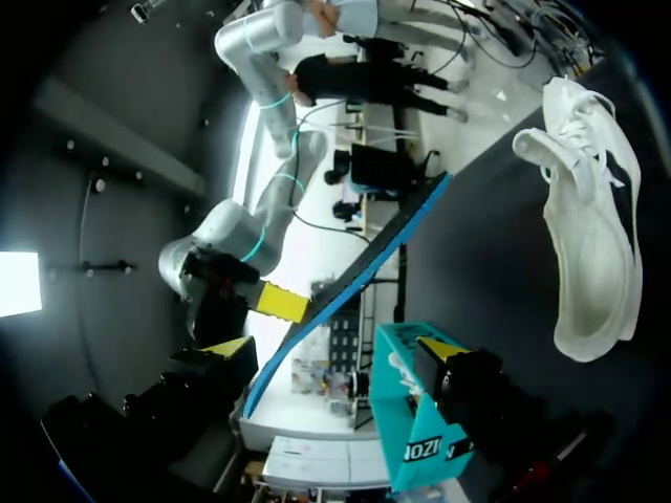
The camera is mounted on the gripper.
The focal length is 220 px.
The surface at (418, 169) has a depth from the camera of 221 centimetres.
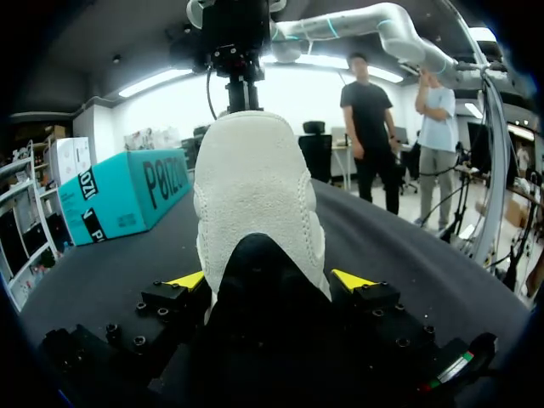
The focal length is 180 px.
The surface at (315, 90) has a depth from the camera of 283 centimetres.
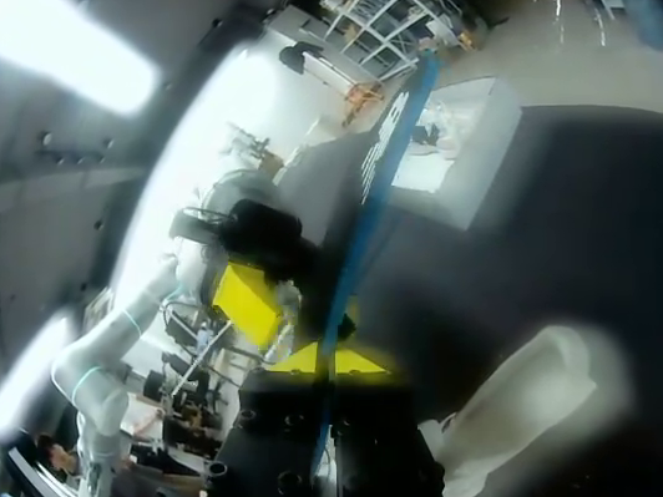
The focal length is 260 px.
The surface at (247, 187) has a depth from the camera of 24 centimetres.
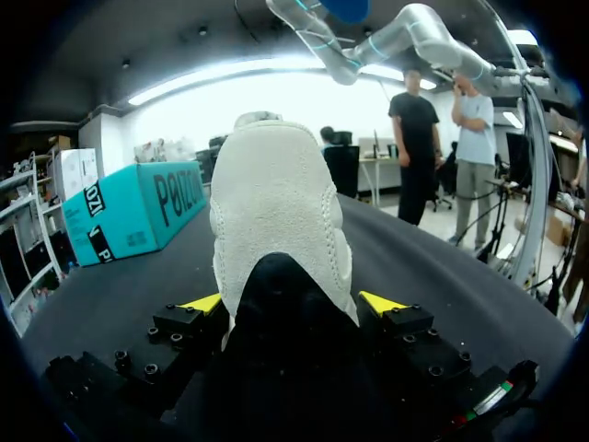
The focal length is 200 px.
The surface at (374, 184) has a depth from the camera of 328 centimetres.
